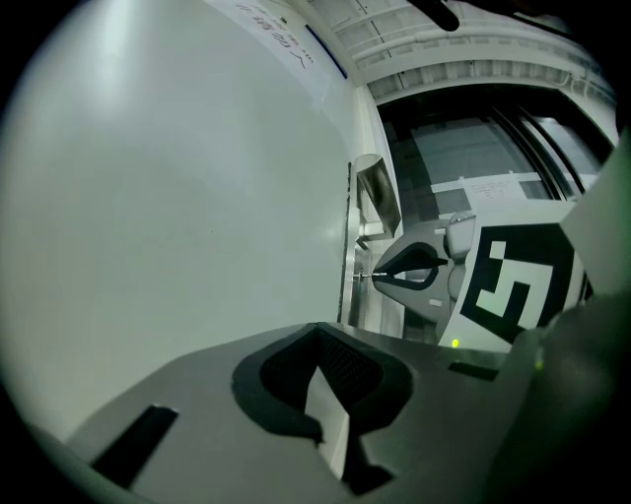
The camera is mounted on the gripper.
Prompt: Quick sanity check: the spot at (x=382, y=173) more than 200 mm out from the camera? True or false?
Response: False.

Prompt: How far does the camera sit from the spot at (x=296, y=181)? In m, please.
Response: 0.132 m.

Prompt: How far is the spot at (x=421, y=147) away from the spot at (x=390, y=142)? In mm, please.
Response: 211 mm.

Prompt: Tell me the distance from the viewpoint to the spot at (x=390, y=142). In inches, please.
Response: 32.6 in.

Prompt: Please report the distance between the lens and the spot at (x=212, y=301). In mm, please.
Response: 68 mm.

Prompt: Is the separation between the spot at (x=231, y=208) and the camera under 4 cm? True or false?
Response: False.

